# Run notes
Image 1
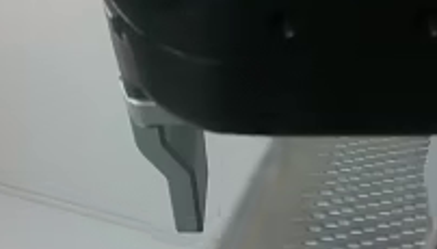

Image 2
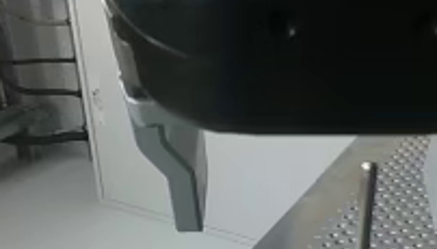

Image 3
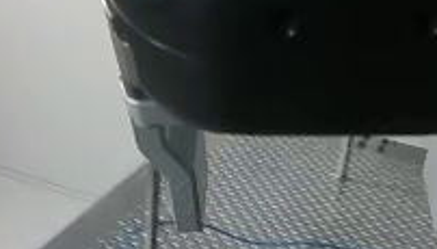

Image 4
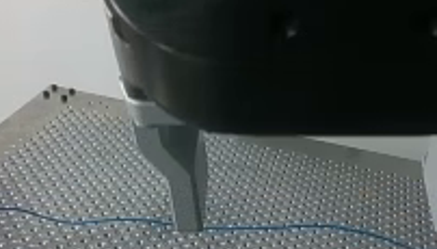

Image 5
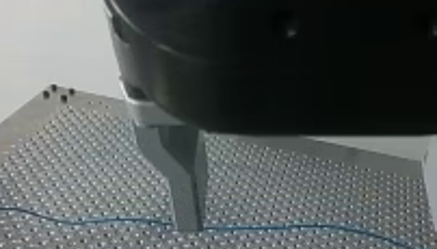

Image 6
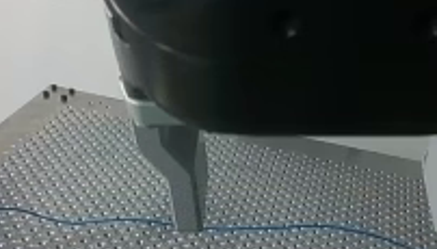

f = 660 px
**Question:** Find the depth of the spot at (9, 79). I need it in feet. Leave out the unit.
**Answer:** 5.6

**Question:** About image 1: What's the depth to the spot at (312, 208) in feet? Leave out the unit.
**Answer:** 1.7

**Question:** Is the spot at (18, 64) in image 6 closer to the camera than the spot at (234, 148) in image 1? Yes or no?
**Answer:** no

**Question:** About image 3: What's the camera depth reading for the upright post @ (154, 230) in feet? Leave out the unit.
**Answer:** 2.1

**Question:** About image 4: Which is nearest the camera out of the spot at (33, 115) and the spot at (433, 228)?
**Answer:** spot at (433, 228)

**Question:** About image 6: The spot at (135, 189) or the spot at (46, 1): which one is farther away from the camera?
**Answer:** spot at (46, 1)

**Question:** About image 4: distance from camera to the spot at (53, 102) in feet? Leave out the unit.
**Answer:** 3.5

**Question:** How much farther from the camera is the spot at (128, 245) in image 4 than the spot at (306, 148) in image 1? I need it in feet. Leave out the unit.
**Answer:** 0.5

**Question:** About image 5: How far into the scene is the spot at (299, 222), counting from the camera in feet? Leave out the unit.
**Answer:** 2.8

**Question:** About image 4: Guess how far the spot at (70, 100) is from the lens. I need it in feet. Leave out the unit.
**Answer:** 3.6

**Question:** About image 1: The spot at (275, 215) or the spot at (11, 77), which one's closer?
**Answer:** spot at (275, 215)

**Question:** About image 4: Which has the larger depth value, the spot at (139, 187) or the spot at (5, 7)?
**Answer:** spot at (5, 7)

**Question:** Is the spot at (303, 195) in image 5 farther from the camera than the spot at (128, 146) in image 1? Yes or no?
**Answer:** no

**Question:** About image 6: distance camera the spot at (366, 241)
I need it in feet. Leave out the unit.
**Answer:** 2.7

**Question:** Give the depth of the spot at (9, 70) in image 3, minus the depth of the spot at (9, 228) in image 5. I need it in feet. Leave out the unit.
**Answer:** 3.8

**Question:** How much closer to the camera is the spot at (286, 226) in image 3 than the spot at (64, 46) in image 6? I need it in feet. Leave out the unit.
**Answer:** 2.7

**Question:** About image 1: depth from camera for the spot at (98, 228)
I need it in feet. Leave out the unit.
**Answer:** 5.2

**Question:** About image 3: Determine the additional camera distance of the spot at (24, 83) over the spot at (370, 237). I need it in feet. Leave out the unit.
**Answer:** 3.7

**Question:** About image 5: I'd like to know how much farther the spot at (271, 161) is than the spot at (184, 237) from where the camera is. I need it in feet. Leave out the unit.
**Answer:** 0.6

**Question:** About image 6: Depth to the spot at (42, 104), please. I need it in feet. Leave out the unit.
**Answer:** 3.5

